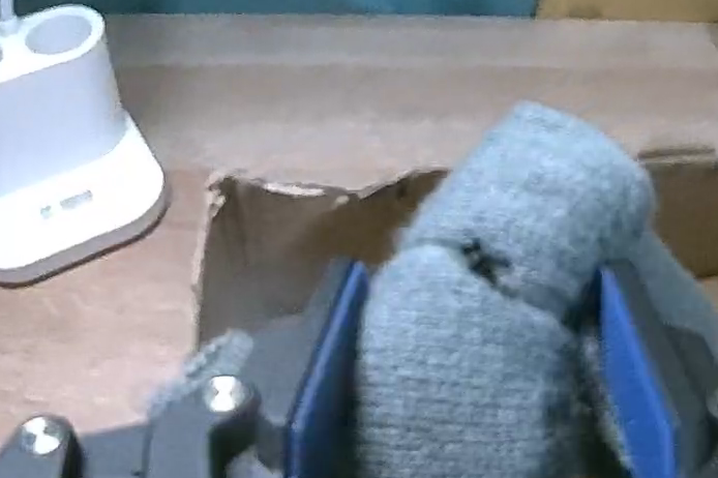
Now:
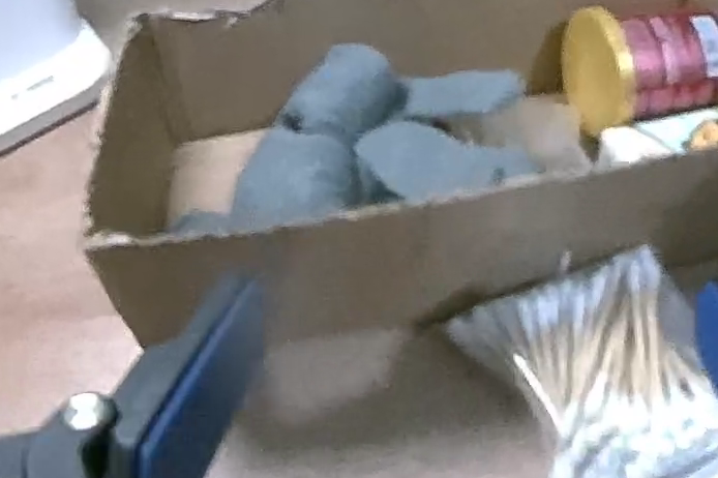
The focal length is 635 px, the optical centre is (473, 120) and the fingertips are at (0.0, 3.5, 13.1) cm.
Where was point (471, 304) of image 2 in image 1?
out of view
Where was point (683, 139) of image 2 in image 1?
out of view
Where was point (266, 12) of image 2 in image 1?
[384, 196]
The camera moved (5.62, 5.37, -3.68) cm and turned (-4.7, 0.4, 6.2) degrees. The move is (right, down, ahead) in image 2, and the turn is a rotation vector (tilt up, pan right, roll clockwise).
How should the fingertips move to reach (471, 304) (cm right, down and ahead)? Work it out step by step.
In image 1: out of view, so can't triangulate
Depth by eye ≈ 20.7 cm
Right of the camera ≈ -0.1 cm
Down from the camera ≈ 6.2 cm
From the fingertips = (right, down, depth) - fingertips = (-0.1, 6.2, 20.7) - (0.0, 3.5, 13.1) = (-0.1, 2.7, 7.6) cm
Between the fingers? no
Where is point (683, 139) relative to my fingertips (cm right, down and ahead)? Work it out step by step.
In image 1: out of view, so can't triangulate
Depth by eye ≈ 24.3 cm
Right of the camera ≈ 8.4 cm
Down from the camera ≈ 0.7 cm
From the fingertips = (right, down, depth) - fingertips = (8.4, 0.7, 24.3) - (0.0, 3.5, 13.1) = (8.4, -2.8, 11.2) cm
Between the fingers? no
